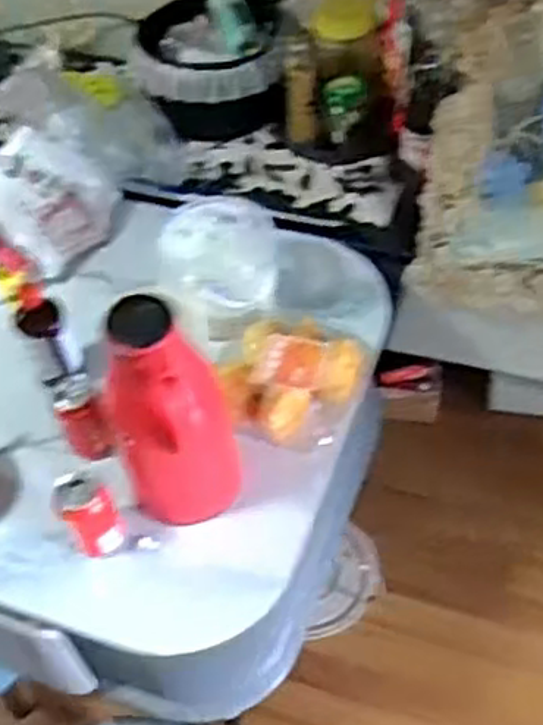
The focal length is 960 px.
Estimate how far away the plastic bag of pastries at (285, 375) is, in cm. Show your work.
Opposite edges: (217, 369), (370, 369)
Physical span ≈ 20.0 cm
Span in the image = 370 − 217 = 153 px
Distance from the camera = focal length × physical span ÷ span in the image = 960 × 20.0 ÷ 153 = 125.5 cm
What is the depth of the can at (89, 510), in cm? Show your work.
Opposite edges: (70, 474), (110, 555)
Physical span ≈ 11.0 cm
Span in the image = √((110 − 70)² + (555 − 474)²) = 90 px
Distance from the camera = focal length × physical span ÷ span in the image = 960 × 11.0 ÷ 90 = 117.3 cm
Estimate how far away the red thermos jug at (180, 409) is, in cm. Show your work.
Opposite edges: (126, 295), (206, 520)
Physical span ≈ 27.3 cm
Span in the image = √((206 − 126)² + (520 − 295)²) = 239 px
Distance from the camera = focal length × physical span ÷ span in the image = 960 × 27.3 ÷ 239 = 109.7 cm
